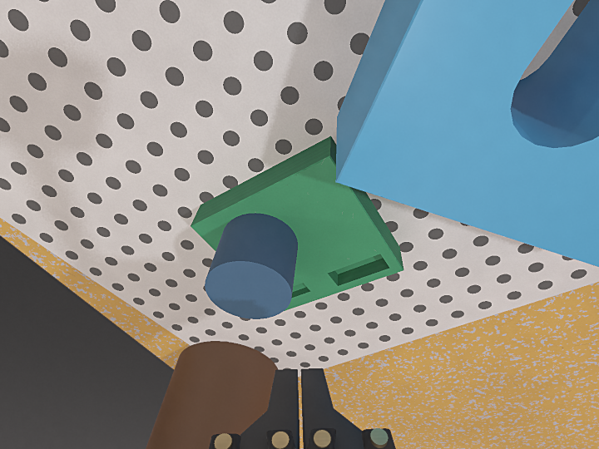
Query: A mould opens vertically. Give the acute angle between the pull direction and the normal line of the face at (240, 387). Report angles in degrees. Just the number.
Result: 90
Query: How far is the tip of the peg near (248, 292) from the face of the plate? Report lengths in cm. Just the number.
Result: 3.3
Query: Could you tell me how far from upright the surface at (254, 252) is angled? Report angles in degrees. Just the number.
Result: 0
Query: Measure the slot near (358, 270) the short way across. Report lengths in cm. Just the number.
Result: 1.2
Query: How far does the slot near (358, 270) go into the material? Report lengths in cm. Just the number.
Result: 0.9
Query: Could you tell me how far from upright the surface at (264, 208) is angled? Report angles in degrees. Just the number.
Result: 90
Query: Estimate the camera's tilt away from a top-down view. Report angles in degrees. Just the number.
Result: 40
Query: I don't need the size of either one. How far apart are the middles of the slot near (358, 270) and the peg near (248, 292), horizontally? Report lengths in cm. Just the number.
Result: 5.4
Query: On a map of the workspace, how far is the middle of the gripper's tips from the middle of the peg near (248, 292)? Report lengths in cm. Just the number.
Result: 2.9
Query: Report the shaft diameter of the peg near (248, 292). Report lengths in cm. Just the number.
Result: 3.9
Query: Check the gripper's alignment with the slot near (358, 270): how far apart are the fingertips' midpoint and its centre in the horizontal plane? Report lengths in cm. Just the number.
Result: 3.5
